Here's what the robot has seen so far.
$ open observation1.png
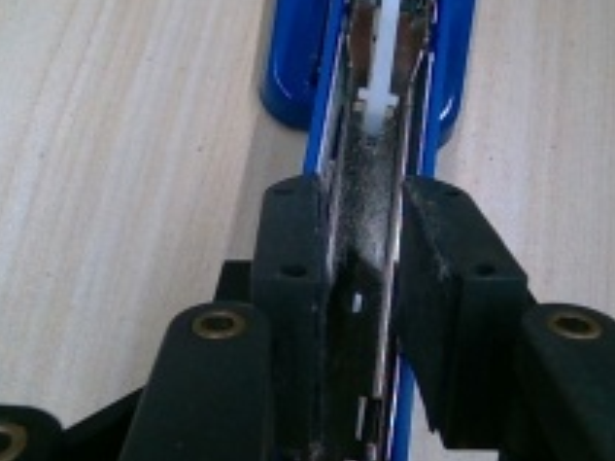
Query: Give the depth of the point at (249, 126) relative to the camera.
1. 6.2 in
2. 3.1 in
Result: 1. 6.2 in
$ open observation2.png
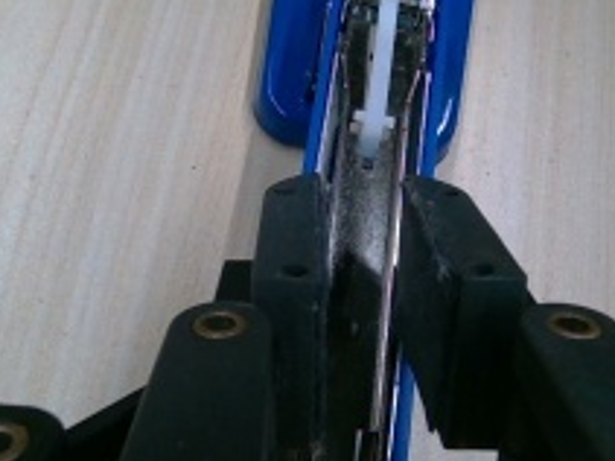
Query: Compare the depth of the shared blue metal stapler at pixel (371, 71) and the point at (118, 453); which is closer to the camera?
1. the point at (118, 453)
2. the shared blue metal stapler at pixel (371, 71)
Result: 1. the point at (118, 453)
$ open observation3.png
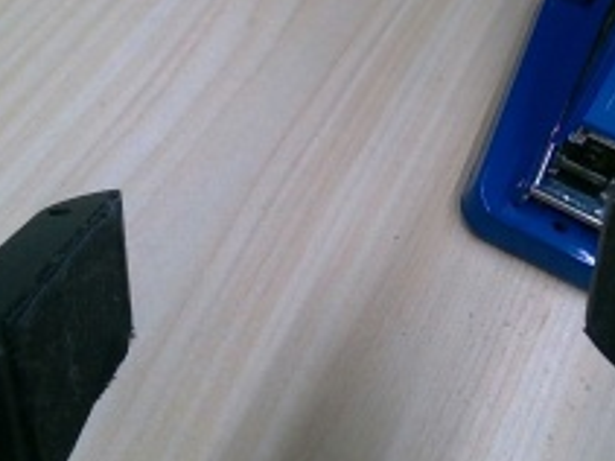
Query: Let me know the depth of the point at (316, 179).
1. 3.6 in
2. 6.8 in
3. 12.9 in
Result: 2. 6.8 in
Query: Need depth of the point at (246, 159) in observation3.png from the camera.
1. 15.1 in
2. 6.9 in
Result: 2. 6.9 in
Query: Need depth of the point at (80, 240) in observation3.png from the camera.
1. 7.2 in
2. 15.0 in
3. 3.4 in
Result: 3. 3.4 in
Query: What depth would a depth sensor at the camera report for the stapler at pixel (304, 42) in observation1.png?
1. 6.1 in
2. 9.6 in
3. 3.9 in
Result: 1. 6.1 in
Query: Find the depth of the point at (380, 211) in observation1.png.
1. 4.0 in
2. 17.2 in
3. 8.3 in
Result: 1. 4.0 in
